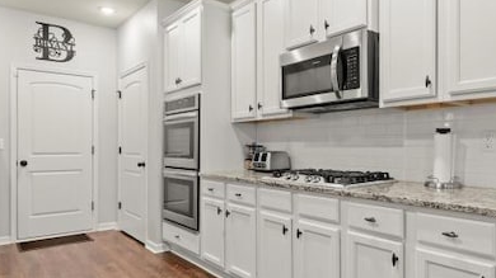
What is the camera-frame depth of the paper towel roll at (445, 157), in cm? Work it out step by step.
Edges: (436, 127), (446, 189)
Physical size parallel to the image plane ≈ 35.4 cm
Size in the image = √((446 − 436)² + (189 − 127)²) = 63 px
Focal length ≈ 380 px
Distance from the camera = focal length × physical size / size in the image = 380 × 35.4 / 63 = 213.5 cm
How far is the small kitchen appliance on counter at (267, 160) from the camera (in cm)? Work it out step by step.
Edges: (249, 161), (290, 161)
Physical size parallel to the image plane ≈ 35.9 cm
Size in the image = 290 − 249 = 41 px
Distance from the camera = focal length × physical size / size in the image = 380 × 35.9 / 41 = 332.7 cm
